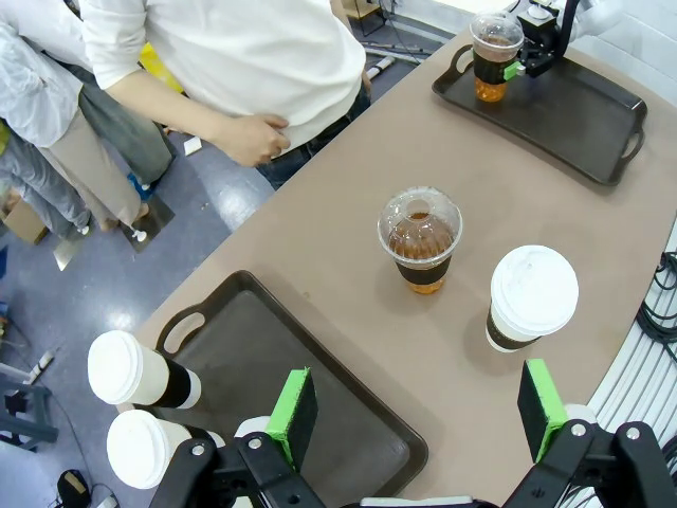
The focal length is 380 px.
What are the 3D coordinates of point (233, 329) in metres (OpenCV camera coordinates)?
(-0.159, 0.106, 0.559)

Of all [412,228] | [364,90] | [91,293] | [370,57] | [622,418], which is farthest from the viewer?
[370,57]

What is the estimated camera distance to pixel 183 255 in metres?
1.753

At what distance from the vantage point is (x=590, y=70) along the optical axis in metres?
0.613

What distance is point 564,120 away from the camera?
1.952 feet

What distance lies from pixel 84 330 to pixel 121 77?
1.688m

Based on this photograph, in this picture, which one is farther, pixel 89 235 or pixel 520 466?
pixel 89 235

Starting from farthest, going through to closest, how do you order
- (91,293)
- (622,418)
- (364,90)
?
(91,293) > (364,90) > (622,418)

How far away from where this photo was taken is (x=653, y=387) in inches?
19.13

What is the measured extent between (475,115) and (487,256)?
287mm

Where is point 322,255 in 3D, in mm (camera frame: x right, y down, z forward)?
(-25, -6, 586)

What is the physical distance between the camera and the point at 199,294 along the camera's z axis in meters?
0.603

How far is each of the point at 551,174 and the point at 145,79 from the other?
2.257 ft

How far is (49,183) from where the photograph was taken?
1.680 meters

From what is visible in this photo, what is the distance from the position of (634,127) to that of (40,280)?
9.530 feet

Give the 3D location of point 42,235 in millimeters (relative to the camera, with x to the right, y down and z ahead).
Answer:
(-2093, -171, 2145)

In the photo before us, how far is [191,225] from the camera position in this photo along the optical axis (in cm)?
182.3

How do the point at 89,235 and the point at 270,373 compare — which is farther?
the point at 89,235

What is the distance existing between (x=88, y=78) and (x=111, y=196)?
60.3cm

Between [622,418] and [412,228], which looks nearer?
[412,228]

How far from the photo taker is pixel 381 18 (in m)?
2.343

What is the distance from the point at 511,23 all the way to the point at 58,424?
2337 millimetres

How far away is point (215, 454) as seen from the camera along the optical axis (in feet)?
0.306
